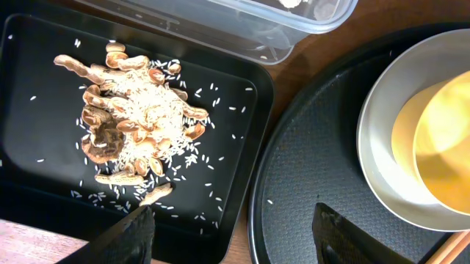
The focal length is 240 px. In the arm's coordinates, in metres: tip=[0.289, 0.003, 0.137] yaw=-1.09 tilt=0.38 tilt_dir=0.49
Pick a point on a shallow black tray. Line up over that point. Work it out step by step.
Shallow black tray: at (242, 139)
Going straight down, the gripper lands at: (234, 154)
Gap right in the picture ≈ 0.008 m
Gap up in the picture ≈ 0.015 m
Picture right, in the arm's axes = (cos(yaw), sin(yaw)) = (cos(-1.09), sin(-1.09)) = (0.462, -0.887)
Picture up, in the arm's axes = (-sin(yaw), cos(yaw)) = (0.887, 0.462)
Move = gap right × picture right + gap up × picture up = 0.008 × (0.462, -0.887) + 0.015 × (0.887, 0.462) = (0.017, 0.000) m
New position = tip + move = (0.289, 0.003) + (0.017, 0.000) = (0.306, 0.003) m
Distance to move = √(0.017² + 0.000²) = 0.017 m
Already lined up (within 0.02 m)? 0.017 < 0.02, so yes
